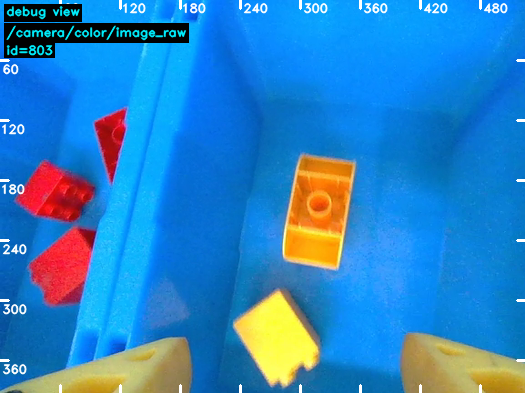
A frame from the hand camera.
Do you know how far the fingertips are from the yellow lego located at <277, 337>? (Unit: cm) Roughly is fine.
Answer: 10
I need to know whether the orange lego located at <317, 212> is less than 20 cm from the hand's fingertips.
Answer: yes
